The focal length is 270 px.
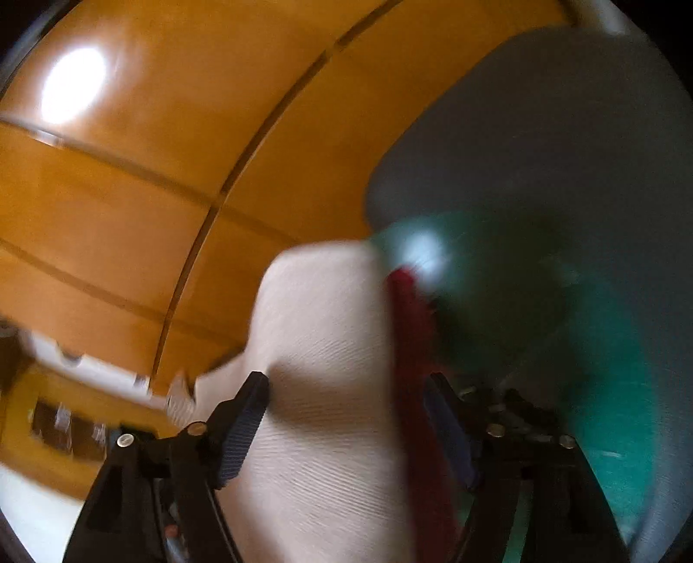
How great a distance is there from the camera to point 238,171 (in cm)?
41.0

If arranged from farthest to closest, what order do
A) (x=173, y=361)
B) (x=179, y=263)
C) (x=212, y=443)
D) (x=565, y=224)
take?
1. (x=173, y=361)
2. (x=179, y=263)
3. (x=565, y=224)
4. (x=212, y=443)

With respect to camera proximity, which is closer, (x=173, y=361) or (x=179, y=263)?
(x=179, y=263)

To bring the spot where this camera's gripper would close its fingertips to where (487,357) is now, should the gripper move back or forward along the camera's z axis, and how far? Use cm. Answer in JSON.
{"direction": "forward", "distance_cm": 3.7}

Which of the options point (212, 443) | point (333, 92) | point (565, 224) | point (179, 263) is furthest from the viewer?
point (179, 263)

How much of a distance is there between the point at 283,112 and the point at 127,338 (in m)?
0.654

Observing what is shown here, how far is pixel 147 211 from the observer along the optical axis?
1.228 ft

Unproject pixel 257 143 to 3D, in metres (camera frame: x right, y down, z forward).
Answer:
(-0.158, -0.280, 0.390)

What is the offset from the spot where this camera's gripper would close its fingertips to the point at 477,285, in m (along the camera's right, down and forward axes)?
(0.101, -0.050, 0.063)

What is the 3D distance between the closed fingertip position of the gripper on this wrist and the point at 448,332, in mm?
106

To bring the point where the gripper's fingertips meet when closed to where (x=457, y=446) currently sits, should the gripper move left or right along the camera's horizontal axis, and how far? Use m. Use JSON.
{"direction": "right", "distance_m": 0.036}

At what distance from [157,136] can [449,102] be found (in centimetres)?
47.7

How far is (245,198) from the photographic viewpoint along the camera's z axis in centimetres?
44.5

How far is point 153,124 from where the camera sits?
11.22 inches

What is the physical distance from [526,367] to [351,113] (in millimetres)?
482

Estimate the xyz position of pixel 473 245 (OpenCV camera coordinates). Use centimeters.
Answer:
(10.7, -4.8, 20.5)

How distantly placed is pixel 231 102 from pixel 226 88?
3.0 cm

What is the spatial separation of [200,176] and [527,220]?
1.592 ft

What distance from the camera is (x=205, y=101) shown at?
30.2cm

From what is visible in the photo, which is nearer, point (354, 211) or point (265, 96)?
point (265, 96)

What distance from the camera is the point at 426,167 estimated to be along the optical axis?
0.929ft

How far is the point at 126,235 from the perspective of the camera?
0.376 meters

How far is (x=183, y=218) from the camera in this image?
41.7 centimetres

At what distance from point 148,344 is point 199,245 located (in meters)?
0.333

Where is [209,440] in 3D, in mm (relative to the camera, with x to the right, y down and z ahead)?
(-44, 45, 69)

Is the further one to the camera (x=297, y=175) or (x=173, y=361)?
(x=173, y=361)

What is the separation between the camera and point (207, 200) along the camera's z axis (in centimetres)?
41.8
